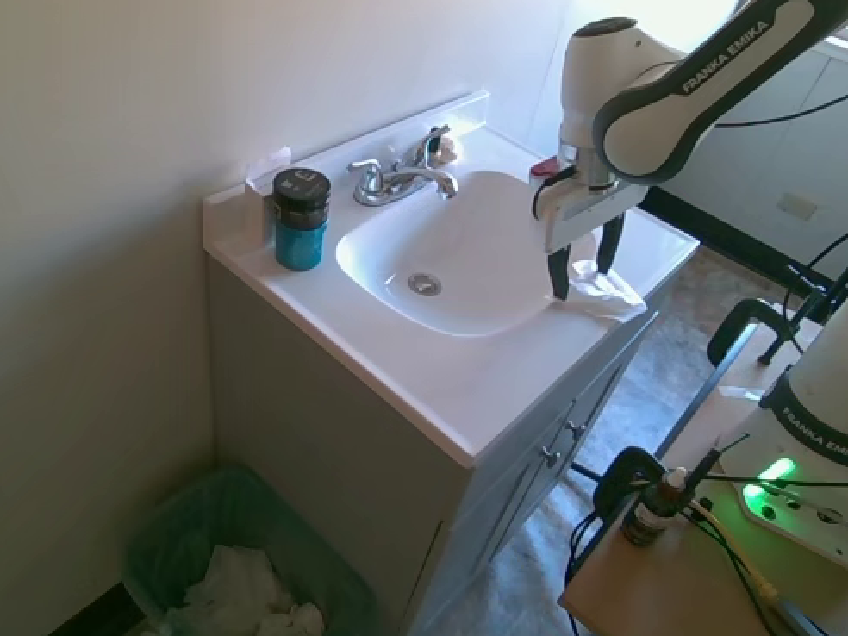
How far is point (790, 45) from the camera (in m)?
0.563
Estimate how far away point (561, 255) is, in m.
0.866
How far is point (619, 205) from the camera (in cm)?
88.1
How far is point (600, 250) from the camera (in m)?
0.947
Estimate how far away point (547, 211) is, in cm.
80.5
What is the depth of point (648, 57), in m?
0.718
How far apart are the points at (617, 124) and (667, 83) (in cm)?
5.7
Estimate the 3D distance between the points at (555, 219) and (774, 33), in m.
0.303
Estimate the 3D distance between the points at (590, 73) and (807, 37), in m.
0.220
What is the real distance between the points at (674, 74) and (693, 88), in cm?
2.2
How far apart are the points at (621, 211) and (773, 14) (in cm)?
35.0
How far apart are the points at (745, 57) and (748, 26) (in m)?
0.025
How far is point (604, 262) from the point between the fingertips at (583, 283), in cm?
4.3
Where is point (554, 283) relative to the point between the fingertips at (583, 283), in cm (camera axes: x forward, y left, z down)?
-2.9, 4.8, 0.1
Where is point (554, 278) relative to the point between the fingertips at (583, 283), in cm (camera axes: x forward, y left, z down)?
-3.6, 5.0, -0.6
